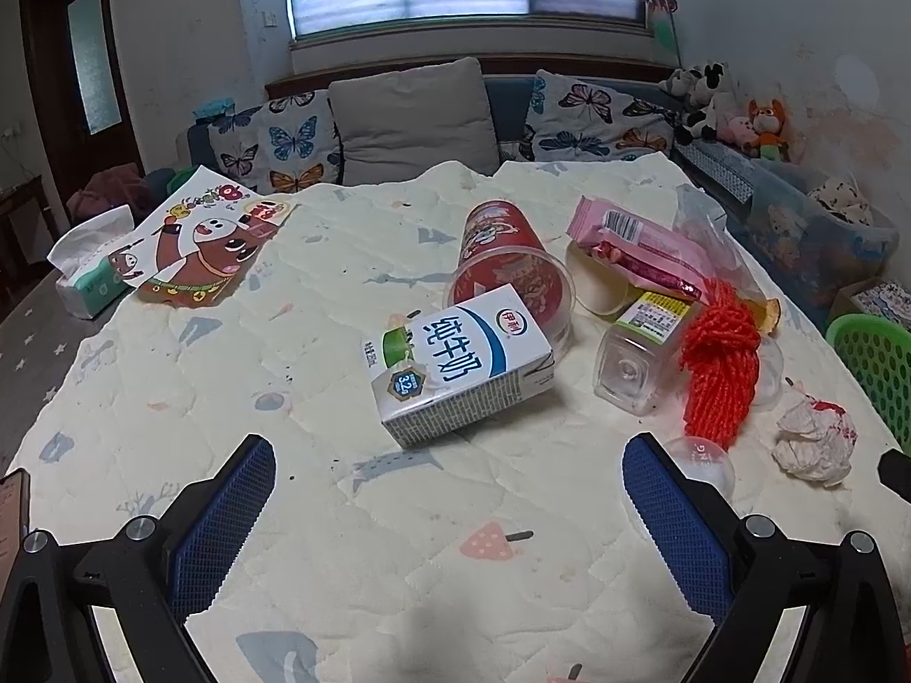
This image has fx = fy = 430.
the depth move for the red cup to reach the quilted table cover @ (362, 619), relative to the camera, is closer
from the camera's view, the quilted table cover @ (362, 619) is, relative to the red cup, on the left.
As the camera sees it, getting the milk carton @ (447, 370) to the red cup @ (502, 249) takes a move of 1.4 in right, 2.9 in up and 0.7 in forward.
